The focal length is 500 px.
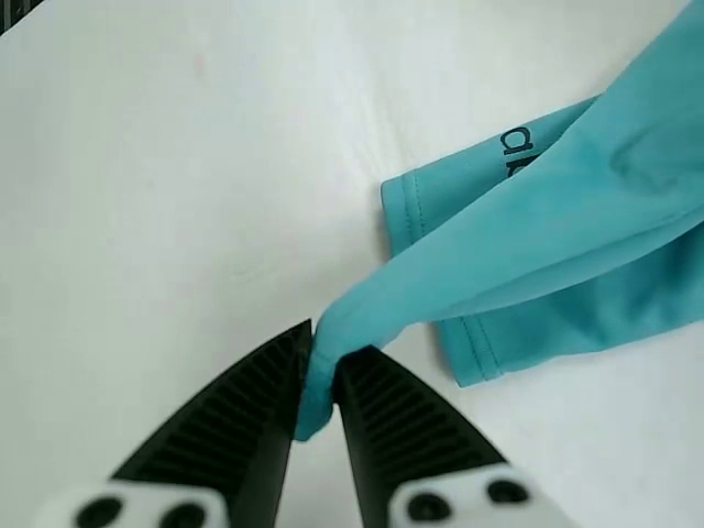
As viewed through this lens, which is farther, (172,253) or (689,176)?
(172,253)

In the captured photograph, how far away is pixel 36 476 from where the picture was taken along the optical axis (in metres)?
0.37

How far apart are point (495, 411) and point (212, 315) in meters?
0.17

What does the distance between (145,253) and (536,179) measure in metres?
0.27

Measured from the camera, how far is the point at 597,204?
6.56 inches

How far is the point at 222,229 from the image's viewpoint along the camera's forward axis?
1.024 feet

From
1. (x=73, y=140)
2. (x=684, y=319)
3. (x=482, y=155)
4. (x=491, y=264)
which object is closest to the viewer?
(x=491, y=264)

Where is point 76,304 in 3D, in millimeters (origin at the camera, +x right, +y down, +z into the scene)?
(-204, 30, 370)

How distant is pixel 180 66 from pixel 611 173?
0.964 feet

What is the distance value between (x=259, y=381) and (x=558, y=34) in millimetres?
223

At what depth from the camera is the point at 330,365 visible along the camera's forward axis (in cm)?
12.3

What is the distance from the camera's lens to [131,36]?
38.0 cm

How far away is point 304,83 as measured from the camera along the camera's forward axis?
300 millimetres

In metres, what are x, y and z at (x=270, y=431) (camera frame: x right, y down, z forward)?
(-0.015, 0.032, 0.094)

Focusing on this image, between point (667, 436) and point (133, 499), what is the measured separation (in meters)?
0.20

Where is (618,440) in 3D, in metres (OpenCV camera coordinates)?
(0.109, 0.072, 0.204)

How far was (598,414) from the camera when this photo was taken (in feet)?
0.68

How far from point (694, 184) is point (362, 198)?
0.493 feet

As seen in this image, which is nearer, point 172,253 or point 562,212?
point 562,212

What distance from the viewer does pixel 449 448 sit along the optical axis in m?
0.09

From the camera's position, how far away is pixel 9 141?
0.44 metres

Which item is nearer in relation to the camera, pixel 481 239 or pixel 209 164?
pixel 481 239

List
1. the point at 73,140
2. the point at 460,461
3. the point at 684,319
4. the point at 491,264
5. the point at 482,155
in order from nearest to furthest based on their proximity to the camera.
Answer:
the point at 460,461 → the point at 491,264 → the point at 684,319 → the point at 482,155 → the point at 73,140
